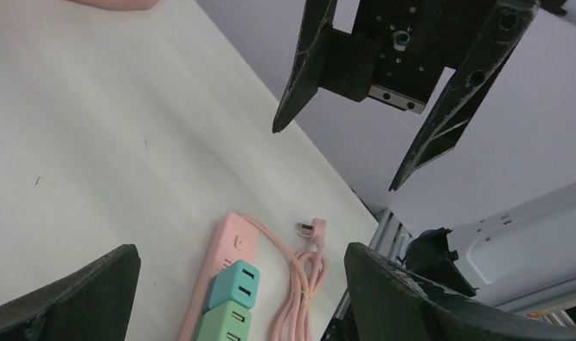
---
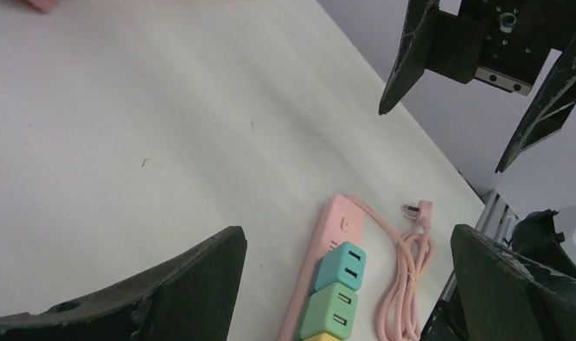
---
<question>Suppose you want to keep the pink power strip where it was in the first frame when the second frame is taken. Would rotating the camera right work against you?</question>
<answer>no</answer>
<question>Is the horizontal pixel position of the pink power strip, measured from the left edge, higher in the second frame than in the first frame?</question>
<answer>yes</answer>
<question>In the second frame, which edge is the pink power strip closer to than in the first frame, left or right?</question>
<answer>right</answer>
